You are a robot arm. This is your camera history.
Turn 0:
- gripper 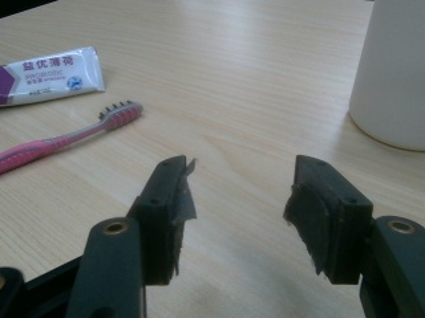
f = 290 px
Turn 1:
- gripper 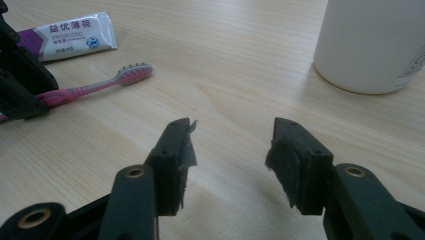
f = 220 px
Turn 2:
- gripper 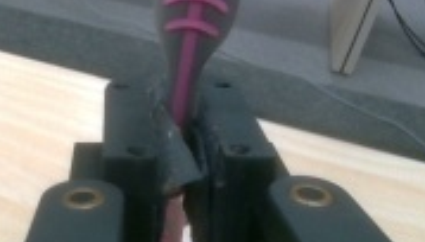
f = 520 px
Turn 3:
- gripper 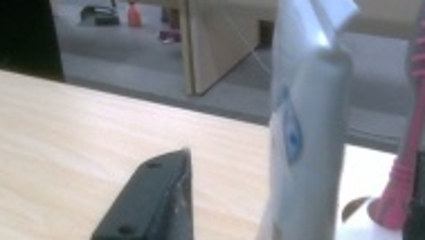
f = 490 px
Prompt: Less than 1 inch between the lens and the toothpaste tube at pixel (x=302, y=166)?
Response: No

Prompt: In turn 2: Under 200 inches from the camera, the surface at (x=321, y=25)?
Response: Yes

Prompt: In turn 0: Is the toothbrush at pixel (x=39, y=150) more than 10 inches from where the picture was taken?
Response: No

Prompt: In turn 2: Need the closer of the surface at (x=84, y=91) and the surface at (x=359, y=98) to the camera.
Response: surface at (x=84, y=91)

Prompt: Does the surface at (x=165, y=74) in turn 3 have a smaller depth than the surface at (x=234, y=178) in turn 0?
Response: No

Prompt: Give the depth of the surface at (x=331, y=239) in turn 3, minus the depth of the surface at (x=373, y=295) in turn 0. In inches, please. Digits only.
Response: 0.9

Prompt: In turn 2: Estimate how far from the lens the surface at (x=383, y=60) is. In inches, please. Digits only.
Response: 69.7

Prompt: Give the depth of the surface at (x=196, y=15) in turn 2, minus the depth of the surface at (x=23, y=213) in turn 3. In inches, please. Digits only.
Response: -9.8

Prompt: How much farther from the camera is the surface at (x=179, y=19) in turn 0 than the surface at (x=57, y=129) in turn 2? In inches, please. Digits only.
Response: 2.7

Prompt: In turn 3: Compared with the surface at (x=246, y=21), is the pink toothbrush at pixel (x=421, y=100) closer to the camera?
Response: Yes

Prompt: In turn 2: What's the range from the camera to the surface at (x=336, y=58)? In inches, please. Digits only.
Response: 65.2

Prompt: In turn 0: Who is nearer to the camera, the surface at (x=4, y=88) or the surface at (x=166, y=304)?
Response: surface at (x=166, y=304)

